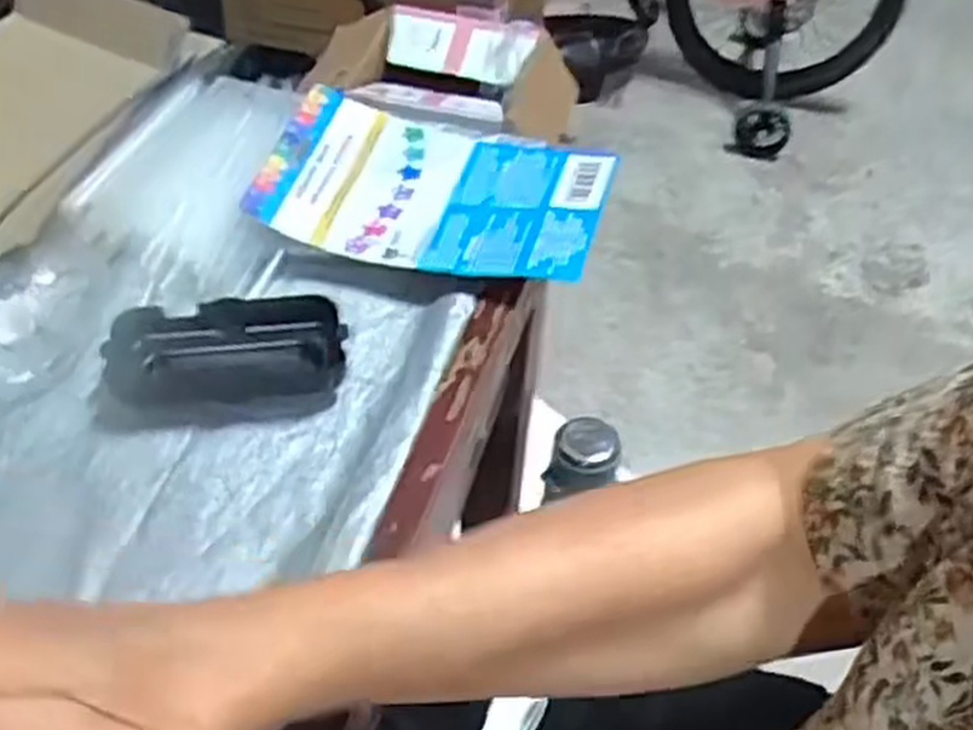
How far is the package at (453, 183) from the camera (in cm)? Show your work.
Edges: (266, 159), (596, 236)
Physical size ≈ 18.5 cm
Apparent size = √((596 − 266)² + (236 − 159)²) = 339 px
Focal length ≈ 960 px
Distance = focal length × physical size ÷ apparent size = 960 × 18.5 ÷ 339 = 52.4 cm
